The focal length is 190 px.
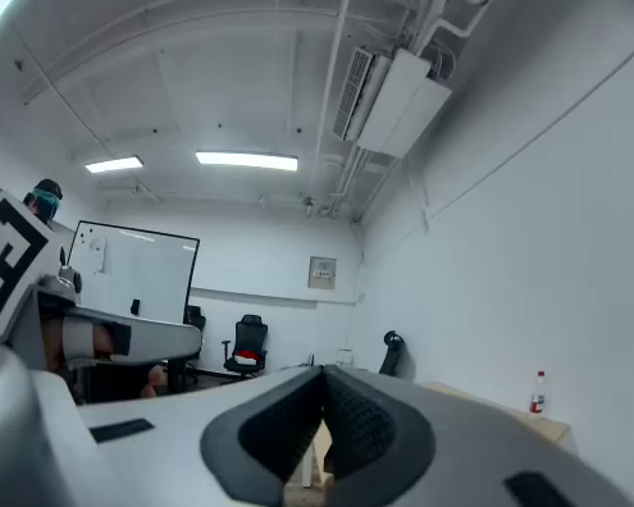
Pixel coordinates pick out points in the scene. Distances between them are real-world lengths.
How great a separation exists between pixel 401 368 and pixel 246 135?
3534mm

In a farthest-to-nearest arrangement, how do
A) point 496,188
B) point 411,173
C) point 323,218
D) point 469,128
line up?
point 323,218
point 411,173
point 469,128
point 496,188

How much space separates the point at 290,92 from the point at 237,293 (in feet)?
10.206

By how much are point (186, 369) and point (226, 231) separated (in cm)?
264.2

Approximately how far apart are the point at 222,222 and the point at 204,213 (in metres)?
0.455

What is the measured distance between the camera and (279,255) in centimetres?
350.6

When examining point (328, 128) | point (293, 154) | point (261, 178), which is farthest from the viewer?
point (261, 178)

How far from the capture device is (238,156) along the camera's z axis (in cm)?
215.2

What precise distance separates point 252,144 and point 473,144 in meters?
2.694

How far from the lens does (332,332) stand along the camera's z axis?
127.82 inches

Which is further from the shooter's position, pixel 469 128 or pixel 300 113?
pixel 300 113

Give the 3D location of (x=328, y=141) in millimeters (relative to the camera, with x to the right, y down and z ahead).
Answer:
(146, -1541, 2471)

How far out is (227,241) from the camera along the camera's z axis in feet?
11.301

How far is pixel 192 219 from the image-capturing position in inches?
137.19

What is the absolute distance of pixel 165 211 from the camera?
3457 mm

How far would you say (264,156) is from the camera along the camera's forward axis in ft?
7.074

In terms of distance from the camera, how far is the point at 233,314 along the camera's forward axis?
3165 millimetres

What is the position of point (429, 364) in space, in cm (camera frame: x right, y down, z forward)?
(95.9, 93.5, 133.5)

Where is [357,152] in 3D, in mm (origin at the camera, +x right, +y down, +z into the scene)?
(526, -1332, 2377)

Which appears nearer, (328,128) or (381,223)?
(328,128)

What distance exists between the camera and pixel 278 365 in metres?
2.977

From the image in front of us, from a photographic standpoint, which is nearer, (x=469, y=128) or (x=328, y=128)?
(x=469, y=128)

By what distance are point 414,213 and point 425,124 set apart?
36.83 inches
